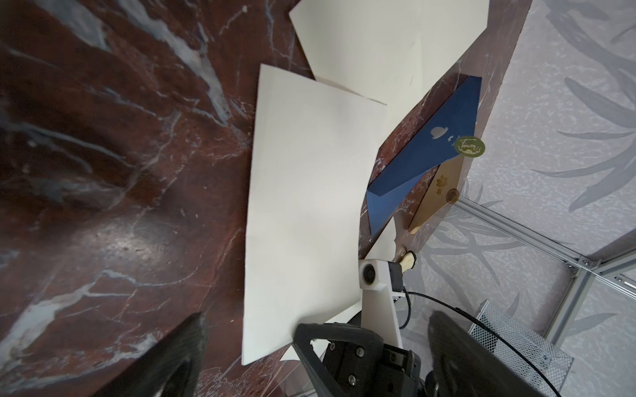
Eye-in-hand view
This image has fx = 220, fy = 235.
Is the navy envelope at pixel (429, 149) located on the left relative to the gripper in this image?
No

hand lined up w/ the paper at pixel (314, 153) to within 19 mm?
No

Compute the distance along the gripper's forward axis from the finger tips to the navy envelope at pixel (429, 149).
18.7 cm

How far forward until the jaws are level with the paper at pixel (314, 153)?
9.2 cm

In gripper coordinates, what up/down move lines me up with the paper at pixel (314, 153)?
Up by 4.3 cm

